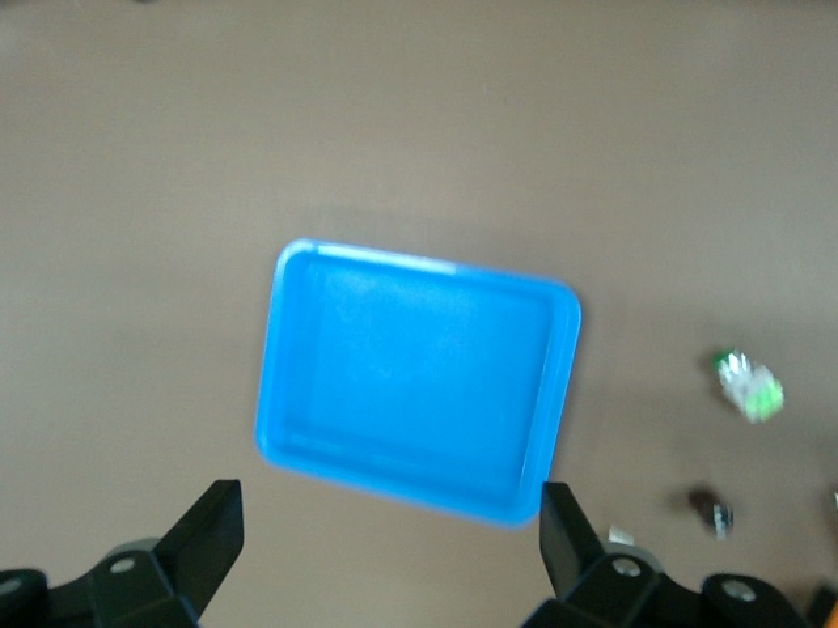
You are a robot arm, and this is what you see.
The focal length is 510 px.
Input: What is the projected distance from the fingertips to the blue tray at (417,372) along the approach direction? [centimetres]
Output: 40.7
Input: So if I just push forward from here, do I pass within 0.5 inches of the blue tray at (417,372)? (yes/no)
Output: no
